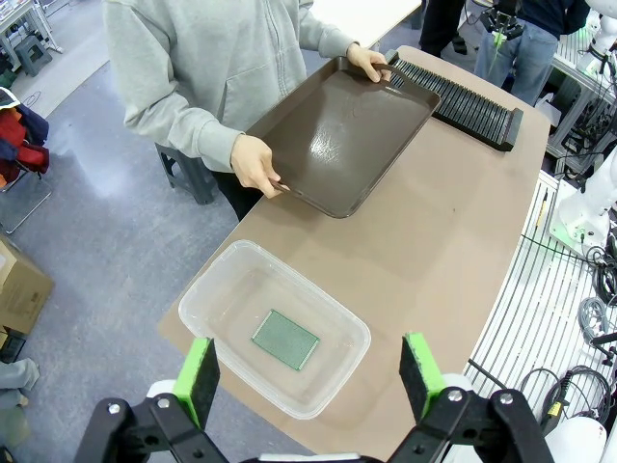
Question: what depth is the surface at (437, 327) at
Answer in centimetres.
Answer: 68.1 centimetres or so.

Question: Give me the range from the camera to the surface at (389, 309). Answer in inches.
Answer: The depth is 27.7 inches.

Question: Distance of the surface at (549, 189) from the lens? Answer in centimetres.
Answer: The camera is 97.3 centimetres from the surface at (549, 189).

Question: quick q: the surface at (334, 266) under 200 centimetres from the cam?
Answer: Yes.

